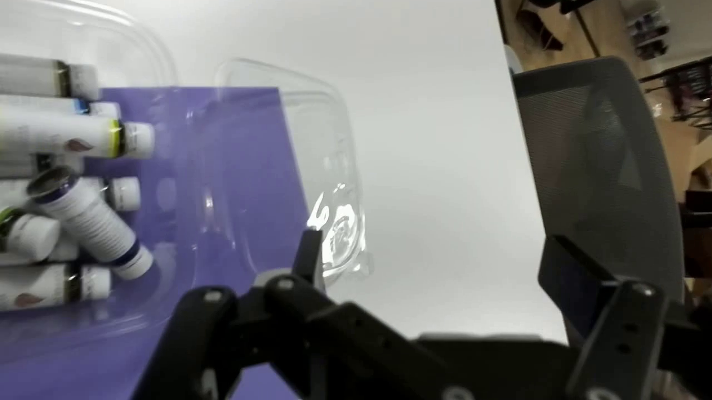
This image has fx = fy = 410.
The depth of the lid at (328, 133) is 14.7 inches.
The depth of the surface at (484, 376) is 3.3 inches.
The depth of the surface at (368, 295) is 15.2 inches.
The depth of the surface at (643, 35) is 149.3 inches.
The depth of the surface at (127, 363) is 10.5 inches.
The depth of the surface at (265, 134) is 13.3 inches.
